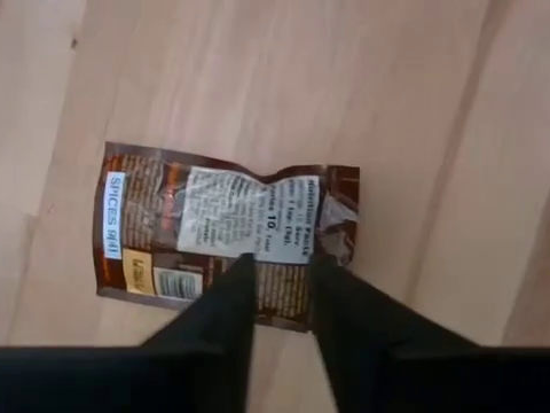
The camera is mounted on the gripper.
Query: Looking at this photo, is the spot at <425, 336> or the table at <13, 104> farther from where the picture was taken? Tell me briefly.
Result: The table at <13, 104> is more distant.
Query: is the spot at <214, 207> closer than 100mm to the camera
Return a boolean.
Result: False
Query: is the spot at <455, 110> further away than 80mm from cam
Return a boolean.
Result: True
